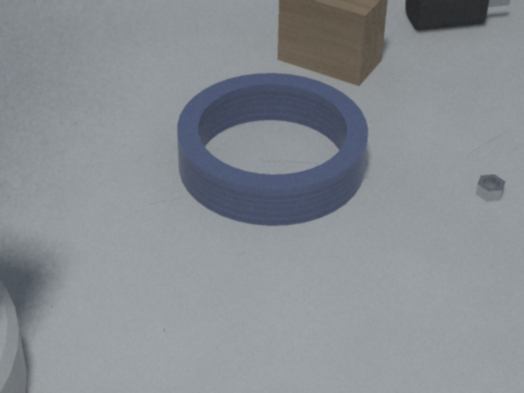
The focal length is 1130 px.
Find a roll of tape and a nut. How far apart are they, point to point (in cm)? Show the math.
Roll of tape: pixel (265, 190), depth ≈ 54.0 cm
Nut: pixel (490, 187), depth ≈ 57.9 cm
Difference in the image plane ≈ 11.6 cm
Depth difference = 57.9 − 54.0 = 3.9 cm
Straight-line distance = √(difference in the image plane² + depth difference²) = √(11.6² + 3.9²) = 12.2 cm
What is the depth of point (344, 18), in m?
0.62
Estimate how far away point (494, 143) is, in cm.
60.8
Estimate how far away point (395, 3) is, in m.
0.72
